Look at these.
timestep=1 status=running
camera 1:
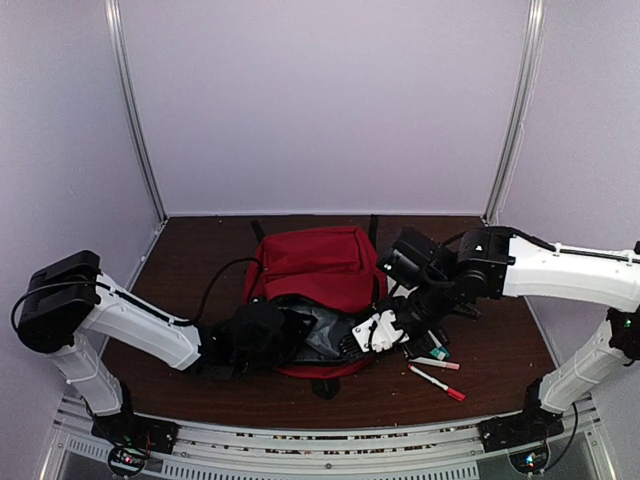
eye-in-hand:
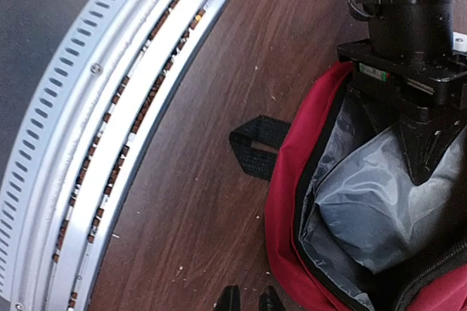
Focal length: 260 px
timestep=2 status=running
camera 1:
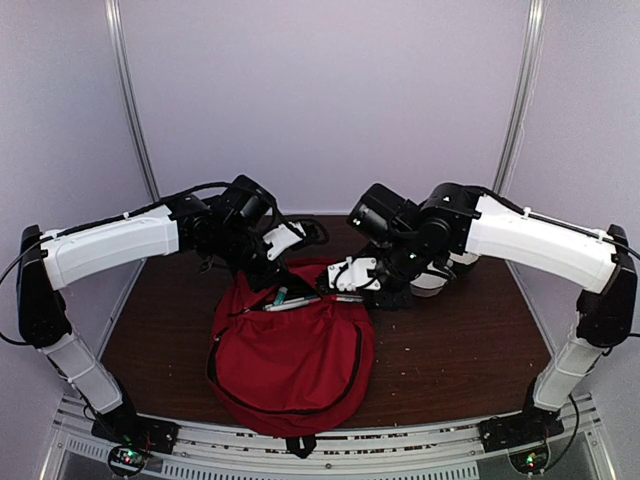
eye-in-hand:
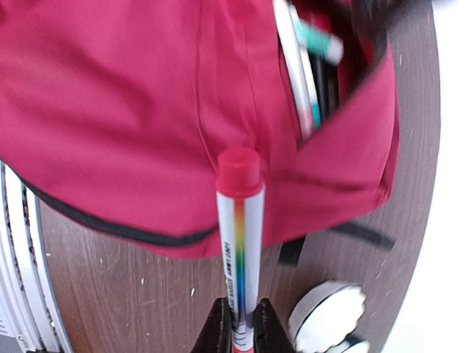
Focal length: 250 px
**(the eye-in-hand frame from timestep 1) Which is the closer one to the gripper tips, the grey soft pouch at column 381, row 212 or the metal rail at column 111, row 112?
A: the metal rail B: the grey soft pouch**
B

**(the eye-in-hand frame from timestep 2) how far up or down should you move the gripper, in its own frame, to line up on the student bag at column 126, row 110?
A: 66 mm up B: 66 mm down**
A

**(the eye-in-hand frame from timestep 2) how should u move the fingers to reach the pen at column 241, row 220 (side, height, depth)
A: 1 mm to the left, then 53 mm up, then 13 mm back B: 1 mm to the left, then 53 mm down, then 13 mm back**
A

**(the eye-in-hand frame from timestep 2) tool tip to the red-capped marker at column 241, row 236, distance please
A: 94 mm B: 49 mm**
B

